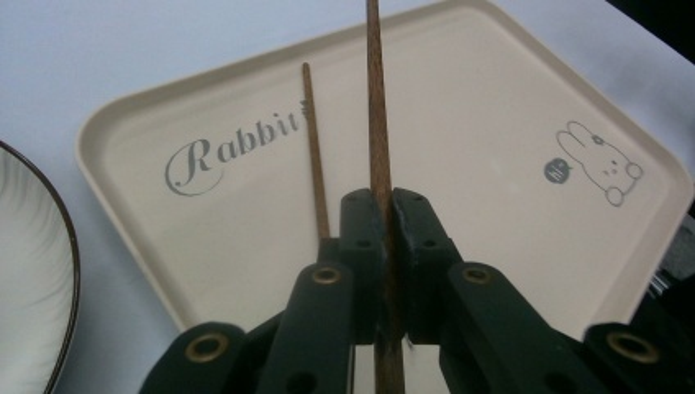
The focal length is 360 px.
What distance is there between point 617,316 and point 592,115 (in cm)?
18.9

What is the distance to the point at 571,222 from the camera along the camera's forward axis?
0.807 ft

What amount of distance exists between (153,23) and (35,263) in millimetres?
174

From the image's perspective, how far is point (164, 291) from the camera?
0.504ft

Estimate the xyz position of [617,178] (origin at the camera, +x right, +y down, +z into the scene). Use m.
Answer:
(0.216, -0.015, 0.283)

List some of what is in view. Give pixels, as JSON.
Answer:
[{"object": "held chopstick", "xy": [376, 140]}]

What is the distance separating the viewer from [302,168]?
0.687 ft

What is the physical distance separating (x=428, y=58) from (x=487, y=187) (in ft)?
0.409

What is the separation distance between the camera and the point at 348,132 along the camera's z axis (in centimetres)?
23.2

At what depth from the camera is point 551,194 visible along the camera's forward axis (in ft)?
0.835

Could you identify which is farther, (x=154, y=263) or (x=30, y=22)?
(x=30, y=22)

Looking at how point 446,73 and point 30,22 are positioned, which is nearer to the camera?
point 30,22

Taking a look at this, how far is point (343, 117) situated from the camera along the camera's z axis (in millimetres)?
237

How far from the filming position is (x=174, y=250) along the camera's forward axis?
16.8cm

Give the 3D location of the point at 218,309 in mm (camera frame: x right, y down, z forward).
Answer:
(-58, 51, 160)

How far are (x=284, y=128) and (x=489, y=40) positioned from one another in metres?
0.234

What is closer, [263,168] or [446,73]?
[263,168]

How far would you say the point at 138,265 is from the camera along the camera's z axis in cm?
14.9
